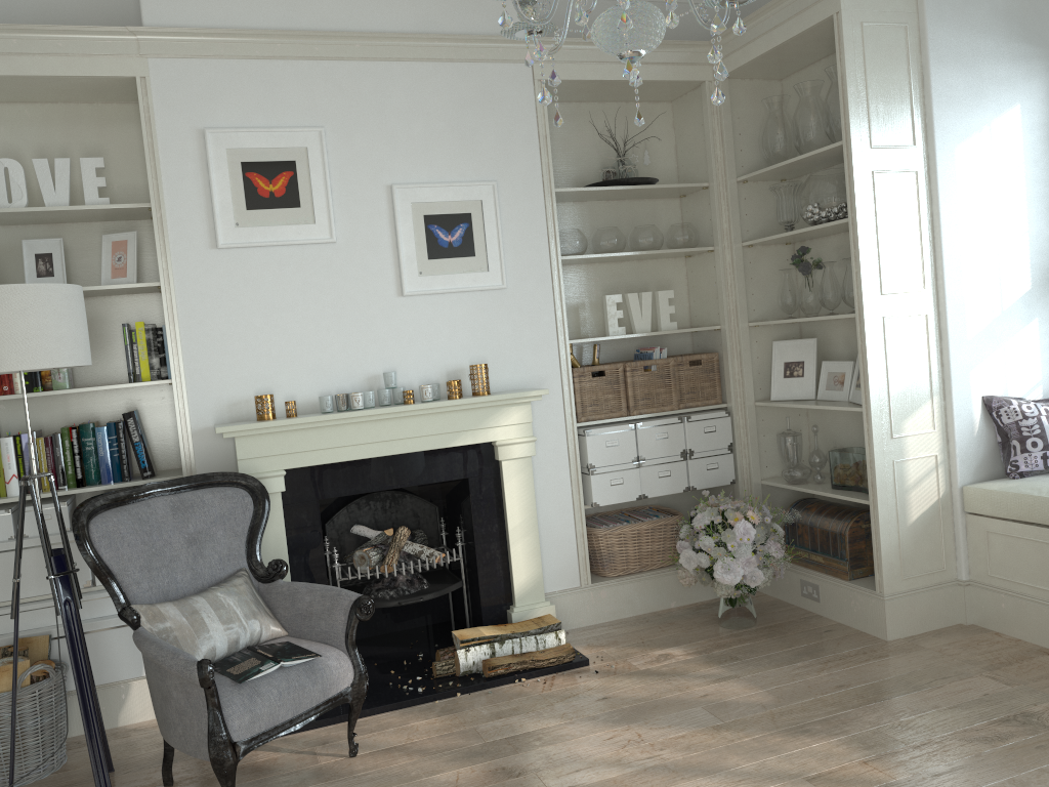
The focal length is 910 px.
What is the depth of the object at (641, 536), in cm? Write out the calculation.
Edge pixels: (643, 508), (642, 558)
True size ≈ 26.5 cm
Size in the image = √((643 − 642)² + (558 − 508)²) = 50 px
Distance from the camera = focal length × true size / size in the image = 910 × 26.5 / 50 = 482.3 cm
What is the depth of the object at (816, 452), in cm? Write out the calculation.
Edge pixels: (817, 425), (816, 472)
True size ≈ 24.1 cm
Size in the image = √((817 − 816)² + (472 − 425)²) = 47 px
Distance from the camera = focal length × true size / size in the image = 910 × 24.1 / 47 = 466.6 cm
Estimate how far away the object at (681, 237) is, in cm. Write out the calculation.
Edge pixels: (665, 236), (698, 236)
True size ≈ 17.4 cm
Size in the image = 698 − 665 = 33 px
Distance from the camera = focal length × true size / size in the image = 910 × 17.4 / 33 = 479.8 cm
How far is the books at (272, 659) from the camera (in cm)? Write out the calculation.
Edge pixels: (214, 669), (318, 656)
True size ≈ 35.5 cm
Size in the image = √((318 − 214)² + (669 − 656)²) = 105 px
Distance from the camera = focal length × true size / size in the image = 910 × 35.5 / 105 = 307.7 cm
